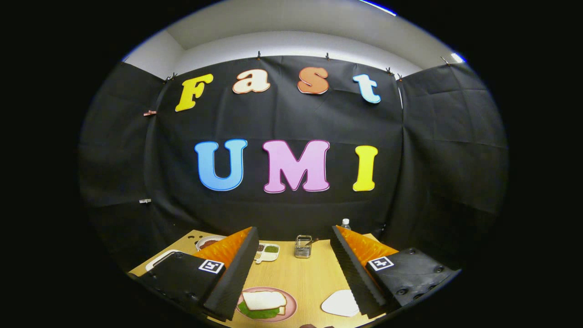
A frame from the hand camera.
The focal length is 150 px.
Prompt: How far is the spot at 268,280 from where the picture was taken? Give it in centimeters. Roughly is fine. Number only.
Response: 42

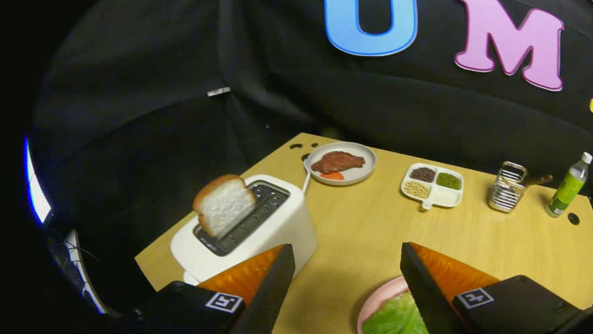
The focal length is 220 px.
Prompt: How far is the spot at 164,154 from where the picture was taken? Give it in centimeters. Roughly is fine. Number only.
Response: 74

